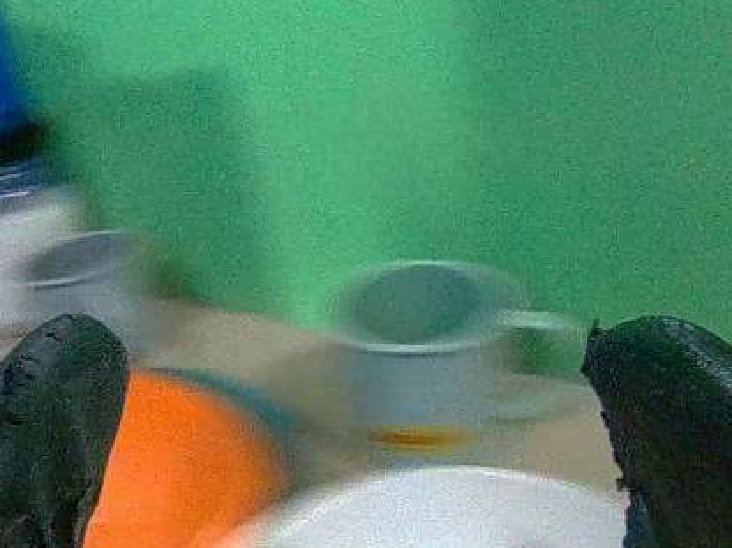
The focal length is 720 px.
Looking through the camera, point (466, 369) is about 312mm away.
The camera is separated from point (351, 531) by 255mm.
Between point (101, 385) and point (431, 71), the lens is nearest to point (101, 385).
